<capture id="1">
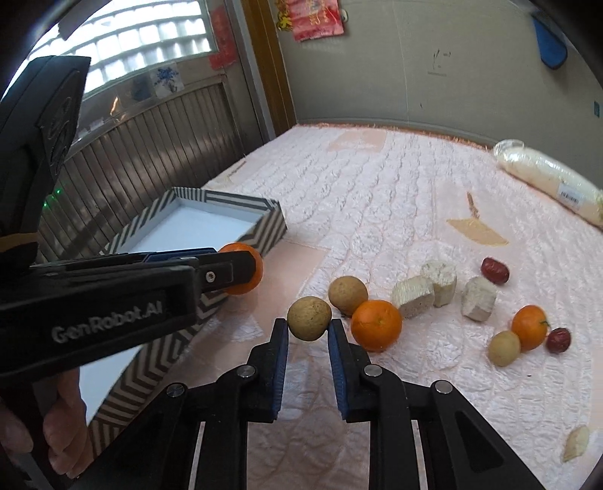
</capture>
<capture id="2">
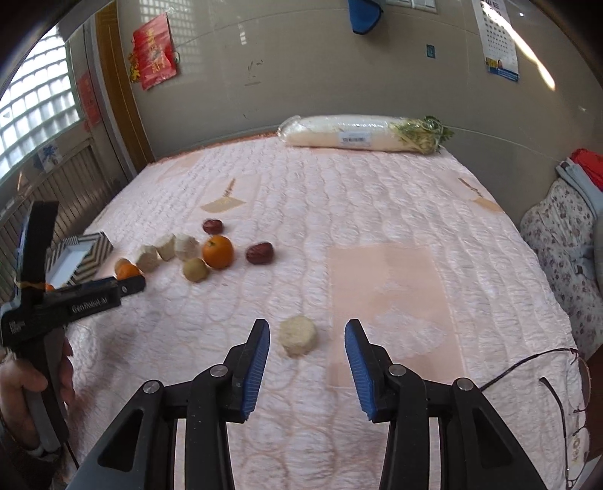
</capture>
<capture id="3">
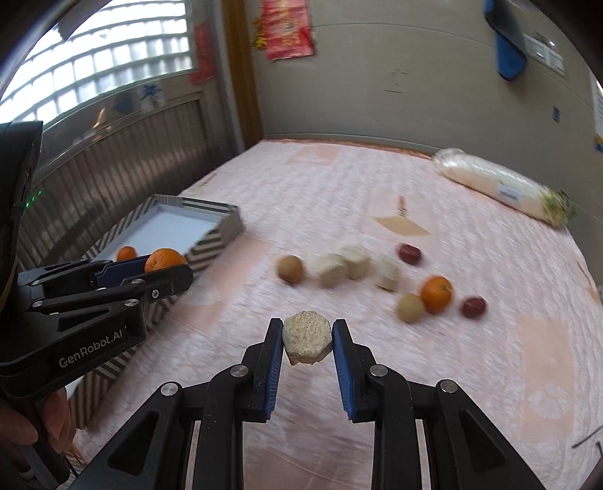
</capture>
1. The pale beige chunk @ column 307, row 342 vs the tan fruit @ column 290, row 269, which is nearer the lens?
The pale beige chunk
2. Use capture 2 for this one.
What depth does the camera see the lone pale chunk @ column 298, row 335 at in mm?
154 mm
